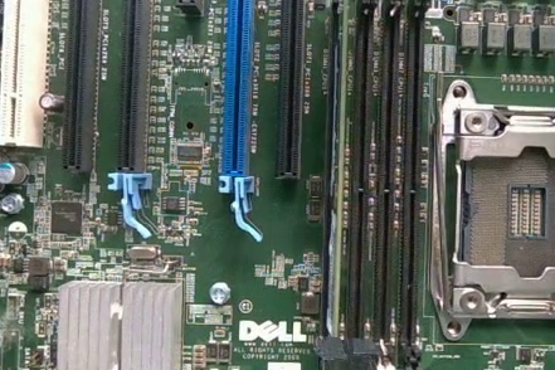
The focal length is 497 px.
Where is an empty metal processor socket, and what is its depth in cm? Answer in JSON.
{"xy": [534, 204], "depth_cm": 19.9}
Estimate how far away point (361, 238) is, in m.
0.196
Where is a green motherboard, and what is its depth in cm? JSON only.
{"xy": [198, 114], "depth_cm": 19.8}
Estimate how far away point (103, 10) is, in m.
0.197
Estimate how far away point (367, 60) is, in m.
0.198
